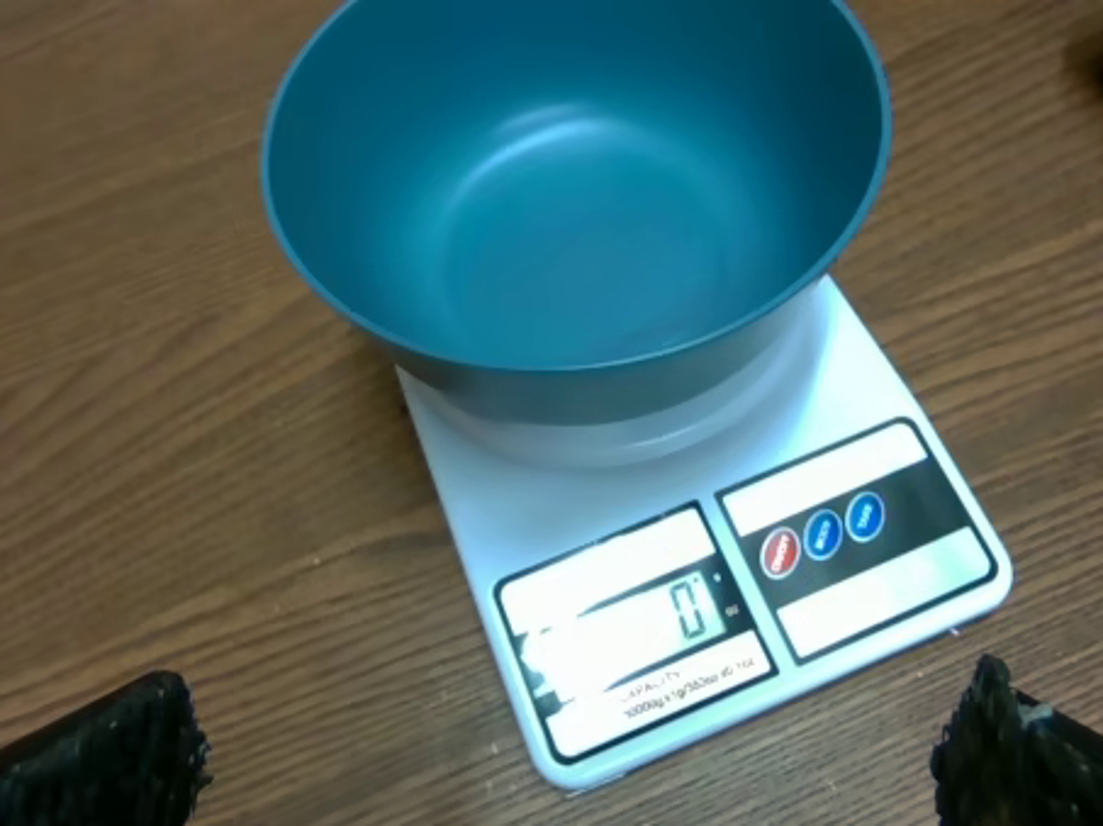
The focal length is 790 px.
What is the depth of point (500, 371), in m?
0.177
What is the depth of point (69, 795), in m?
0.073
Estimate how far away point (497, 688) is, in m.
0.242
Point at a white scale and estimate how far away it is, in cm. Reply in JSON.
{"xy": [721, 547], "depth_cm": 23.7}
